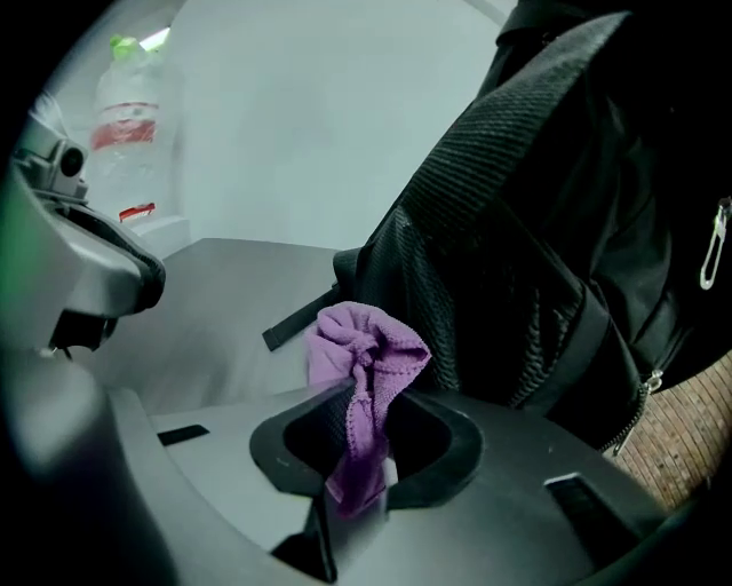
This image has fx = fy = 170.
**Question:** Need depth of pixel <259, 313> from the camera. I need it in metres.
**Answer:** approximately 0.244 m

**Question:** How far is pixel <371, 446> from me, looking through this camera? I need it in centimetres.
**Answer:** approximately 9.1 cm

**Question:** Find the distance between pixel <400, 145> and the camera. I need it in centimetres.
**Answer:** approximately 45.1 cm

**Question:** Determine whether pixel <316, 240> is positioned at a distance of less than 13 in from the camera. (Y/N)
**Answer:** N

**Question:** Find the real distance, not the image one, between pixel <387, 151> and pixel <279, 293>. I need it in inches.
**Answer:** approximately 20.9 in

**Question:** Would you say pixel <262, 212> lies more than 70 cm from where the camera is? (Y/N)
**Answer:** N

